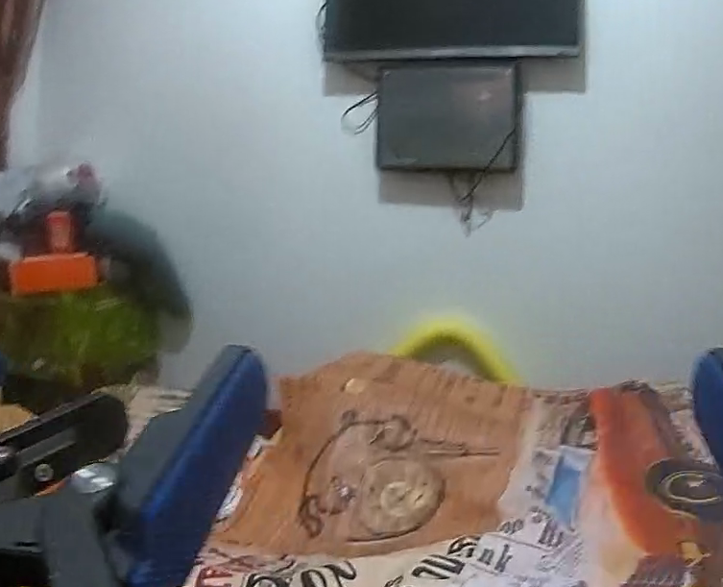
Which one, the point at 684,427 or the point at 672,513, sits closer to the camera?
the point at 672,513

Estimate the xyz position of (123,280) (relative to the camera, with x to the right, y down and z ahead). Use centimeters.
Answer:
(-77.2, -2.0, 181.3)

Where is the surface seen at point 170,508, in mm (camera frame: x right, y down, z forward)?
(-34, 38, 95)

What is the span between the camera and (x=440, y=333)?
1.699 metres

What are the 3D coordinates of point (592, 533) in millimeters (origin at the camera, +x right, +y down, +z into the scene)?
(281, 322, 685)

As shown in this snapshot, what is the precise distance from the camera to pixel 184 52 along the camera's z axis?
184.0 centimetres

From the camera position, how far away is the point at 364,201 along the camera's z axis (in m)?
1.724

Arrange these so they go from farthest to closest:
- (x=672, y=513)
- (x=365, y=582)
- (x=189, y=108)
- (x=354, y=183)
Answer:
1. (x=189, y=108)
2. (x=354, y=183)
3. (x=672, y=513)
4. (x=365, y=582)

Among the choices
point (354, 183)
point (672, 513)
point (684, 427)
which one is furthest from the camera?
point (354, 183)

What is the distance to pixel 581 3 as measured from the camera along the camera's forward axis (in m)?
1.366

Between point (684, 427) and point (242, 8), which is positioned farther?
point (242, 8)

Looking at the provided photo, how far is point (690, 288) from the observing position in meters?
1.463

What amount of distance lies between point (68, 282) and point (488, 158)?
4.158ft

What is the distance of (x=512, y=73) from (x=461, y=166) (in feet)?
0.934

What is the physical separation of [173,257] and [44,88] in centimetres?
95.9

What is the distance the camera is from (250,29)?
1744 millimetres

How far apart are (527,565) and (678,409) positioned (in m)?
0.454

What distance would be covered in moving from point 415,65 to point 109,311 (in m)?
1.203

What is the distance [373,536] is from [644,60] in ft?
4.446

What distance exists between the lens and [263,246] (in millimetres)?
1863

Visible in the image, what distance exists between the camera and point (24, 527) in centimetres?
9.6

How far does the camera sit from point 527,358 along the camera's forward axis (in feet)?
5.454

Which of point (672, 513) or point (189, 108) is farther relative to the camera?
point (189, 108)
